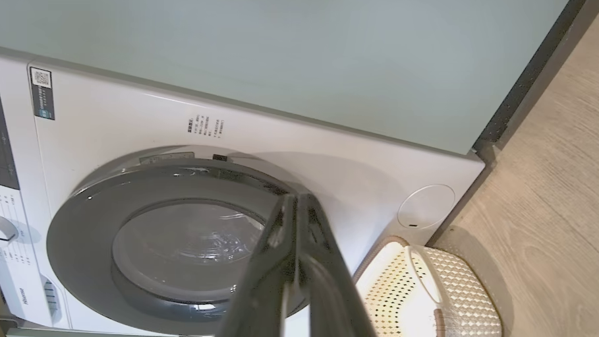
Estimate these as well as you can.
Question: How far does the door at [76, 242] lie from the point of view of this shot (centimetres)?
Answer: That's 51.4cm.

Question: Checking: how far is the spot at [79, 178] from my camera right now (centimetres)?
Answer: Approximately 46.2cm.

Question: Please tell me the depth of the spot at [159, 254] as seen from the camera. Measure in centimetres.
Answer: It's roughly 59.7cm from the lens.

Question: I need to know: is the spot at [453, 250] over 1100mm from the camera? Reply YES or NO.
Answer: NO

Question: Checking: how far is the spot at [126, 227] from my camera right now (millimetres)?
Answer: 538mm from the camera.

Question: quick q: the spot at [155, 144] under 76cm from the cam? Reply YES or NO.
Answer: YES

